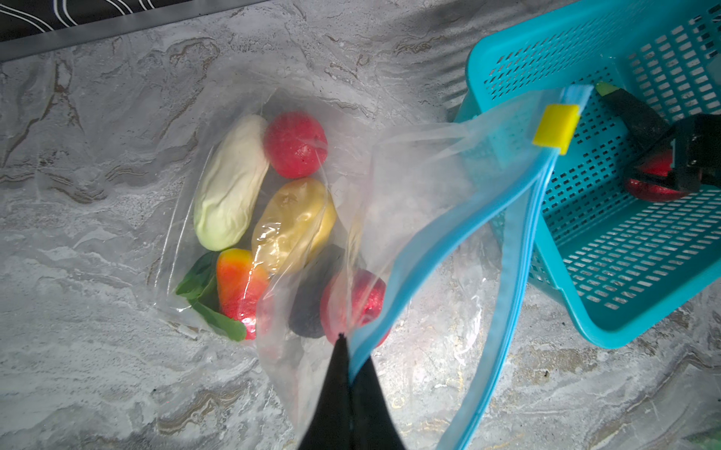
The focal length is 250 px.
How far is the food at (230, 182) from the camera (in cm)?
22.0
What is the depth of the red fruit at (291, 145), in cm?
23.4
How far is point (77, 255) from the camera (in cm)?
24.5
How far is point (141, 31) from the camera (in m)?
0.28
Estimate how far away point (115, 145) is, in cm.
25.9
